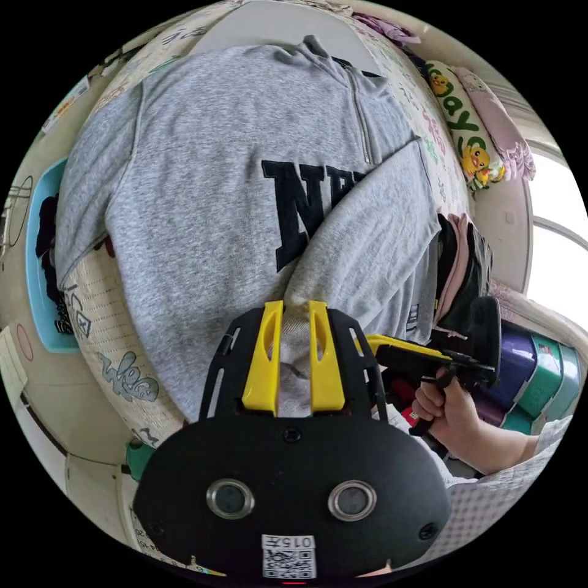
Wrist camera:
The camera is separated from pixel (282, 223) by 0.180 m.
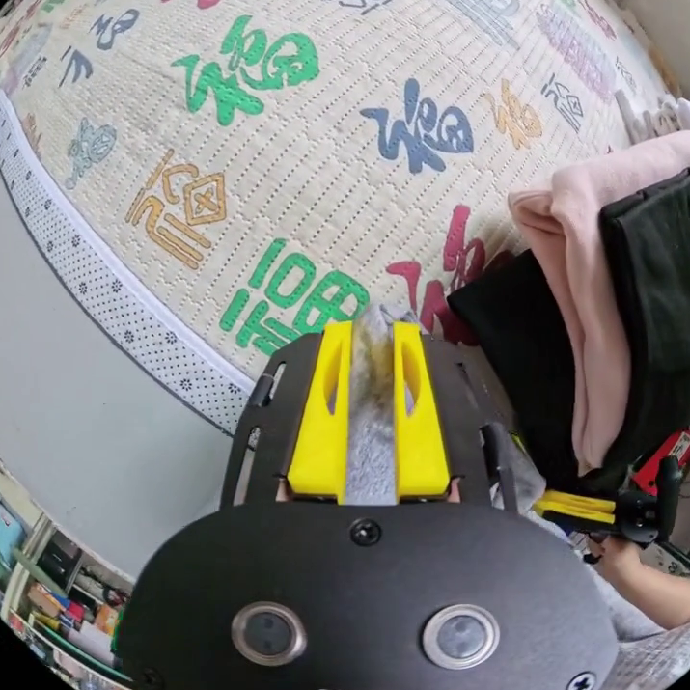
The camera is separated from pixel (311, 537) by 0.049 m.
